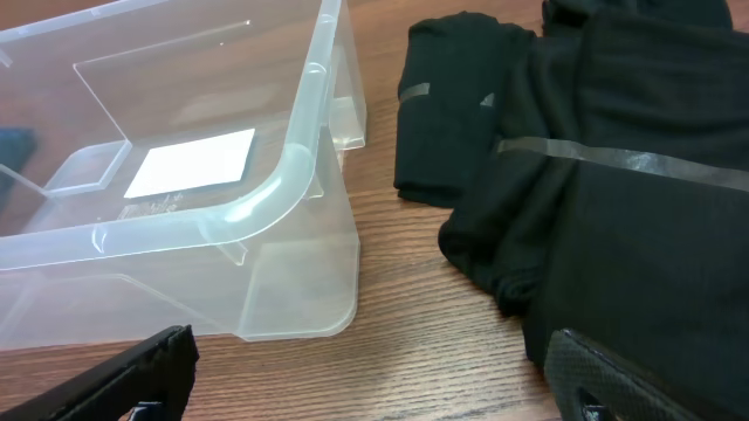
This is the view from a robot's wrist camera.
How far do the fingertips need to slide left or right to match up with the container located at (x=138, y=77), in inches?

About 9 in to the left, I think.

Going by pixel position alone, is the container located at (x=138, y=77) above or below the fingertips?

In the image, the container located at (x=138, y=77) is above the fingertips.

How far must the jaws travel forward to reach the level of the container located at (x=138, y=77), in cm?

Roughly 31 cm.

